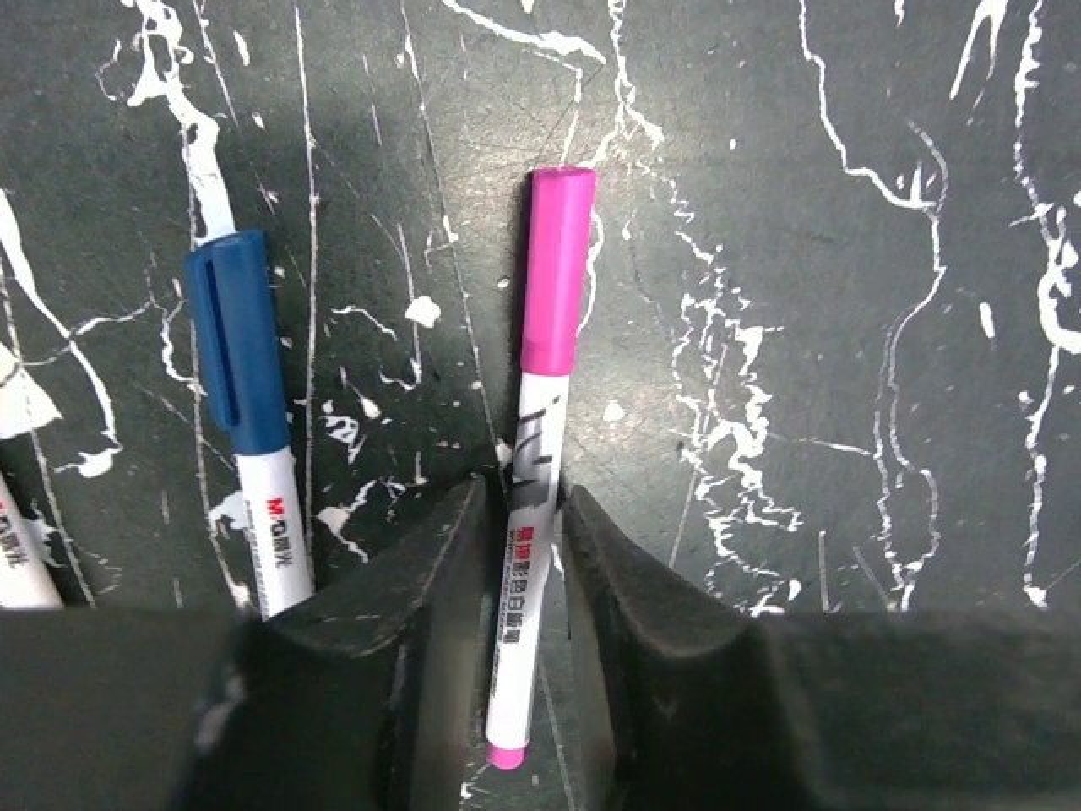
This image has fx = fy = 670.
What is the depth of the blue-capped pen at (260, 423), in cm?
11.5
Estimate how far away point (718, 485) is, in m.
0.16
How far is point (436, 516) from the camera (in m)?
0.12
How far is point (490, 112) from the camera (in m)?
0.13
